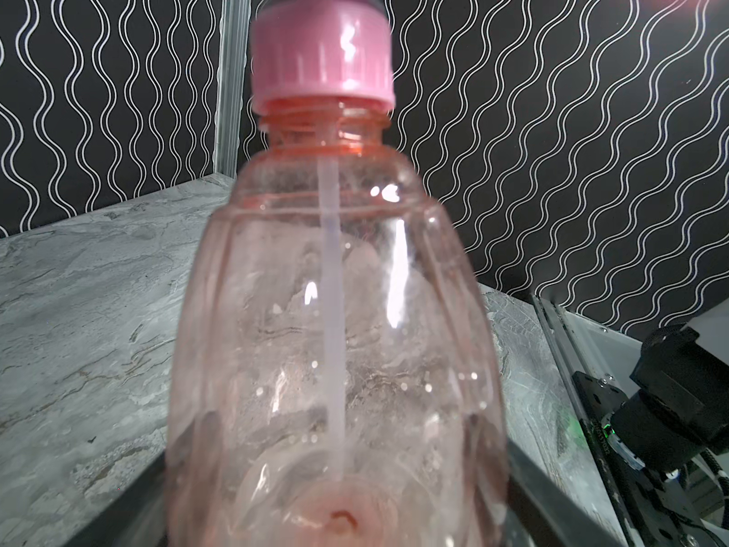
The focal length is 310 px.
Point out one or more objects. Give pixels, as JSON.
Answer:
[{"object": "clear dip tube", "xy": [332, 307]}]

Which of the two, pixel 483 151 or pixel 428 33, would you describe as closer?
pixel 428 33

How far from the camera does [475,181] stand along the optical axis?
0.576 m

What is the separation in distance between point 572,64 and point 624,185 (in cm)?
20.1

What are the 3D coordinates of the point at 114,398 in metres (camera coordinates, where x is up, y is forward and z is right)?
(-0.094, 0.240, -0.203)

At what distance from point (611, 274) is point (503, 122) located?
33.0 centimetres

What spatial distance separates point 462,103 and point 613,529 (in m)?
0.540

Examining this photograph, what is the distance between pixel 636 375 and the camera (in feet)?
1.144

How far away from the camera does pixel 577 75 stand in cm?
46.6

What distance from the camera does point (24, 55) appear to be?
0.992 ft

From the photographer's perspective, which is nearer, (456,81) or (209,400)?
(209,400)

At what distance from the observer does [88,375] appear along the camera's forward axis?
24.5 centimetres

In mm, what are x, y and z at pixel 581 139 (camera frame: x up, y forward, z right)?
(203, 503, 346)

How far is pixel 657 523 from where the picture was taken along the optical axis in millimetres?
314

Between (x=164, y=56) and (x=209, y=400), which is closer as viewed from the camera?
(x=209, y=400)

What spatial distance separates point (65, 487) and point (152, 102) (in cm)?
50.2

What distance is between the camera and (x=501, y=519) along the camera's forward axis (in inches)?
2.95

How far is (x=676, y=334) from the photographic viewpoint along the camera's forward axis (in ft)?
1.057
